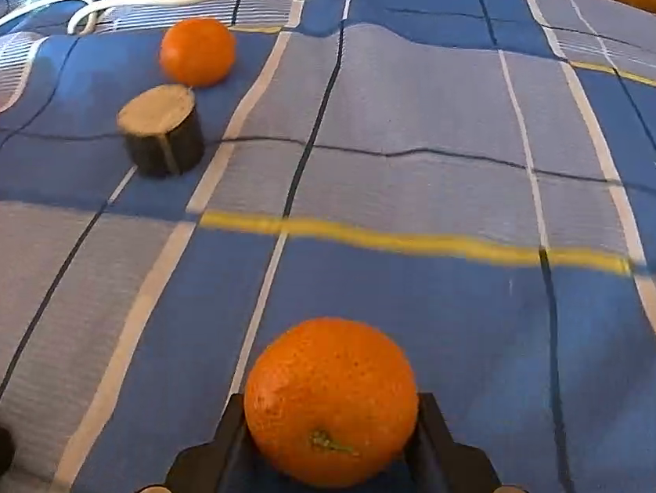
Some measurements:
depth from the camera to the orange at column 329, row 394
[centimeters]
9.3 centimeters
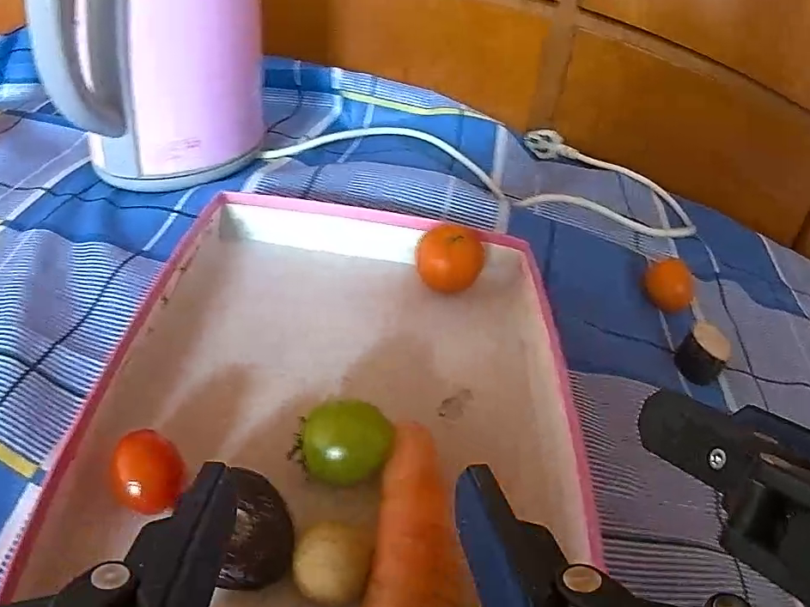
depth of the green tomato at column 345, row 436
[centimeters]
18.4 centimeters
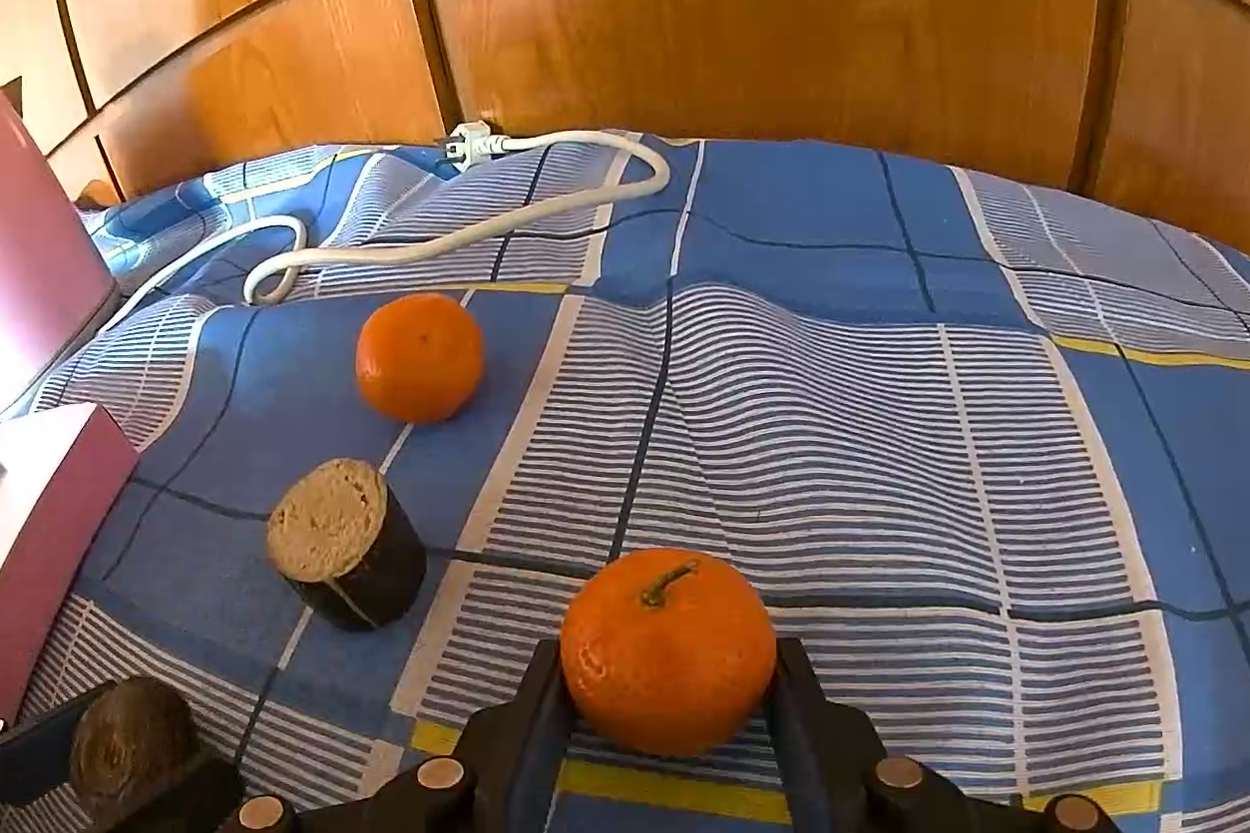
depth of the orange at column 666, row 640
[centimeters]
9.5 centimeters
